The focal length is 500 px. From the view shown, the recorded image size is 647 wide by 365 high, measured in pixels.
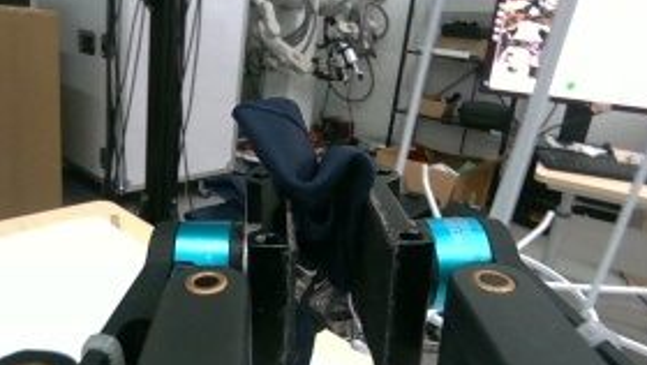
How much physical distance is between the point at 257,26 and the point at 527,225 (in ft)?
6.01

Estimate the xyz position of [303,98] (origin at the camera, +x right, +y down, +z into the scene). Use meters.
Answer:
(-0.137, -0.548, 3.278)

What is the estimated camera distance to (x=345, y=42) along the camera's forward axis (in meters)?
3.16

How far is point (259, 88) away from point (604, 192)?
2362 millimetres

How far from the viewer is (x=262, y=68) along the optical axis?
3150 millimetres

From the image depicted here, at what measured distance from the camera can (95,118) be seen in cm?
223.8

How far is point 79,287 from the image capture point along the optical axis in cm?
53.7

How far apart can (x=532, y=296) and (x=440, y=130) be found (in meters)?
3.27

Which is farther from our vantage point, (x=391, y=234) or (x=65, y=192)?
(x=65, y=192)

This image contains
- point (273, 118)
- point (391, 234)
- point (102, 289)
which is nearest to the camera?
point (391, 234)

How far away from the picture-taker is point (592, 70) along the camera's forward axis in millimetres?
1538

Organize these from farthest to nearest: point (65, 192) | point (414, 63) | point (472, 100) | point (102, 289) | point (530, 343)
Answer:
point (414, 63)
point (472, 100)
point (65, 192)
point (102, 289)
point (530, 343)

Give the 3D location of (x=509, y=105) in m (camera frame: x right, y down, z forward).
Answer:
(1.027, -0.433, 2.943)

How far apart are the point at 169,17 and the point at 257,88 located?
186.3 cm

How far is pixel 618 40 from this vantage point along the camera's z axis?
1497 mm

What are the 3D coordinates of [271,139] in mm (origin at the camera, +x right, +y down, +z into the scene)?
(-12, -10, 113)

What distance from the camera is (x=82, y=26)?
7.159 feet

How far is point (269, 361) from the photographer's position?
0.09 metres

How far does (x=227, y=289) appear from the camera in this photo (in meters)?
0.07

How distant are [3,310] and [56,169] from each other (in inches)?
66.74

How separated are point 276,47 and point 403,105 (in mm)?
1000

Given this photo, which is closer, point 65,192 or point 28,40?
point 28,40

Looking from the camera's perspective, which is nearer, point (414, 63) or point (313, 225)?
point (313, 225)
